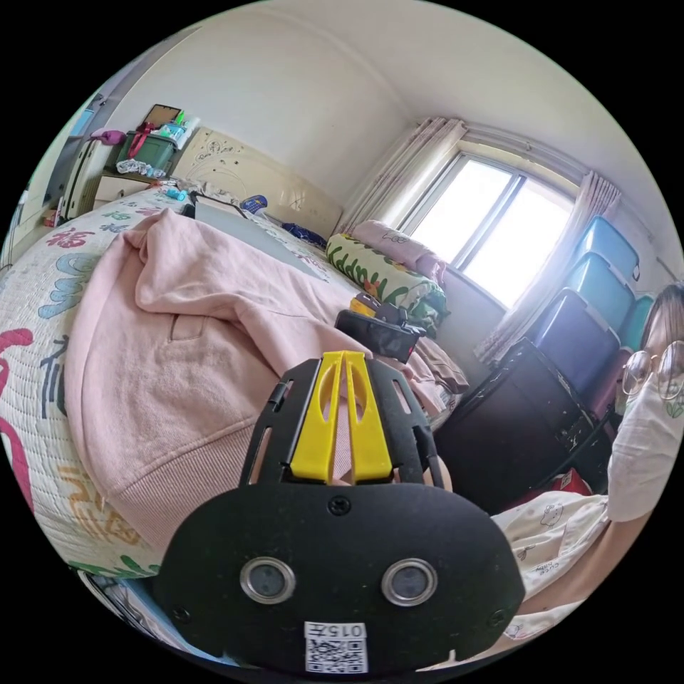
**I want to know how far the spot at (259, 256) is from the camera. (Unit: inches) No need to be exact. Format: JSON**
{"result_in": 14}

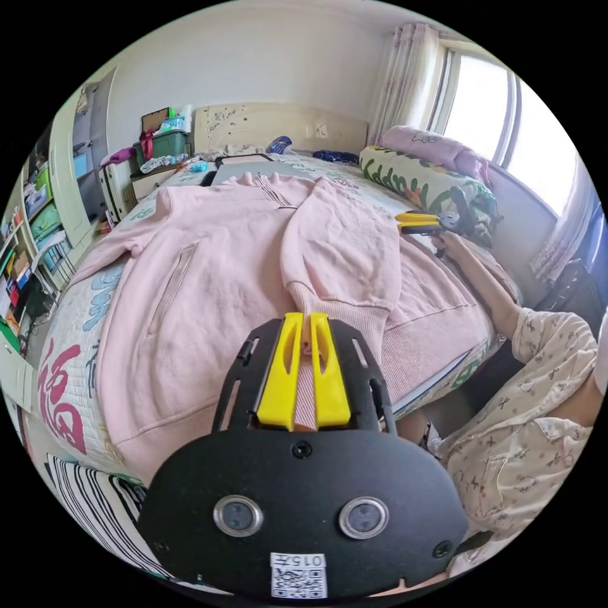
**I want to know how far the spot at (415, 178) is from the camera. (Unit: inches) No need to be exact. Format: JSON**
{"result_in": 31}

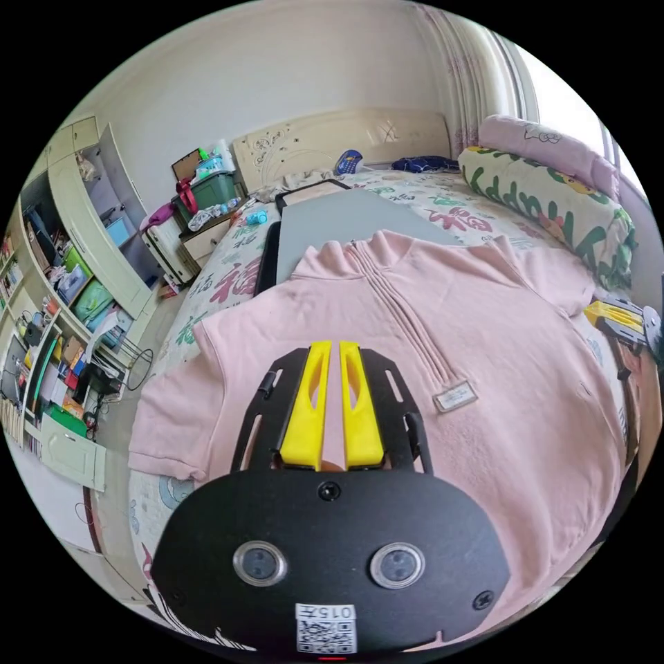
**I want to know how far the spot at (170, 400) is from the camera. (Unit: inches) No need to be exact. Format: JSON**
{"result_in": 13}

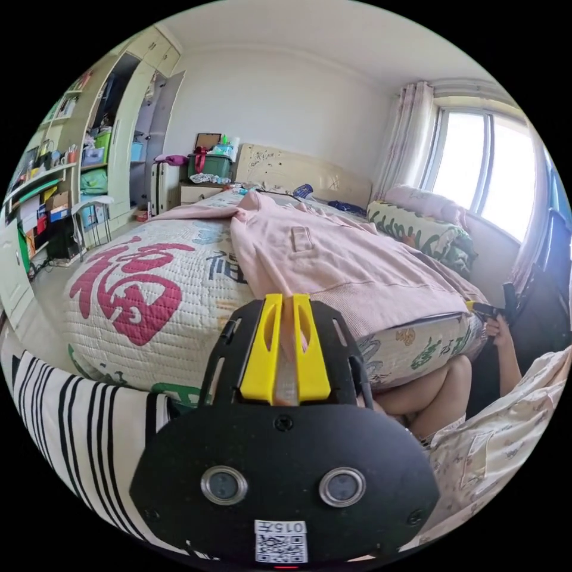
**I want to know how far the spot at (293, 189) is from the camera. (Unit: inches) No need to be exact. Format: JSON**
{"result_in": 89}

